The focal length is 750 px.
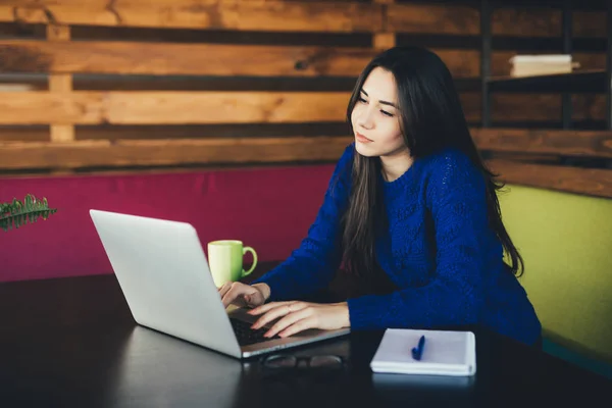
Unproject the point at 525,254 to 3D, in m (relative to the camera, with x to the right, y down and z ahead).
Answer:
(0.63, 0.14, 2.13)

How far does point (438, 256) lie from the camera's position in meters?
1.46

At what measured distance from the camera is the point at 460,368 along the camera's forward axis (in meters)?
1.00

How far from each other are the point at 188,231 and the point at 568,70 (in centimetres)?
244

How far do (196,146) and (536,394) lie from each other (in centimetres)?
200

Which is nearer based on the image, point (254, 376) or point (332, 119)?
point (254, 376)

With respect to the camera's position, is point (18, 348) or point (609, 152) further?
point (609, 152)

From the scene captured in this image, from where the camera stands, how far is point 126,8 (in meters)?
2.64

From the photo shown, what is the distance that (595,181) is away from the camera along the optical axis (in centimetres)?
207

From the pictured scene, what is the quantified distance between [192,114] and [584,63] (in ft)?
6.21

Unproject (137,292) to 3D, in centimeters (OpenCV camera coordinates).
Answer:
(-29, 15, 126)

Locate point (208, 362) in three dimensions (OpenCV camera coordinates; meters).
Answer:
(-0.14, 0.23, 1.08)

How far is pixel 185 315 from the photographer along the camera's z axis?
1.15 m

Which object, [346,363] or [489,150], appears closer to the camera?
[346,363]

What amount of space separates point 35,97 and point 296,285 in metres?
1.43

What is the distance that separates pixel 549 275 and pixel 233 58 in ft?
4.62

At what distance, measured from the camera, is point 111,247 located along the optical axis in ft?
4.16

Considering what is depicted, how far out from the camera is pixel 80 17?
8.48 feet

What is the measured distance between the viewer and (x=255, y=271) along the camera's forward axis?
1768 mm

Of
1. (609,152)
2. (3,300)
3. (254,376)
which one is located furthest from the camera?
(609,152)

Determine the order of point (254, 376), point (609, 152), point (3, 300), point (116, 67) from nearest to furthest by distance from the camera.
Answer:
1. point (254, 376)
2. point (3, 300)
3. point (609, 152)
4. point (116, 67)

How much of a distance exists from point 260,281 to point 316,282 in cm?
15

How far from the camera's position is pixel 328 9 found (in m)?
2.88
